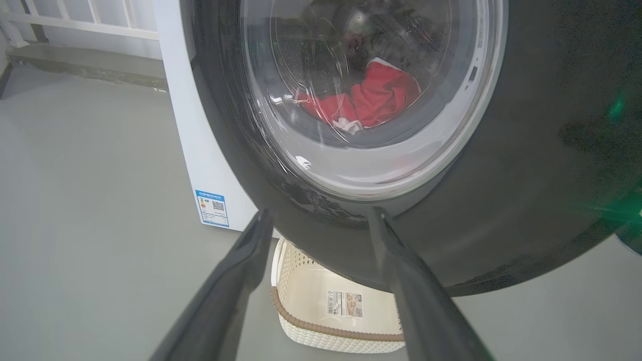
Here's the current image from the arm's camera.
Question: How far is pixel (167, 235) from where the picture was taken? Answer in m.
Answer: about 0.55 m

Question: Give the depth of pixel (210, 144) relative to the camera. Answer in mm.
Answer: about 444 mm

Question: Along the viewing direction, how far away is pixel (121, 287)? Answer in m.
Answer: about 0.45 m

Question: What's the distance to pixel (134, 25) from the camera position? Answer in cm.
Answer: about 95 cm

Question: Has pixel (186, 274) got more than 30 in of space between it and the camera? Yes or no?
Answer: no

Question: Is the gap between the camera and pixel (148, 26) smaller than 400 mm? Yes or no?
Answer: no

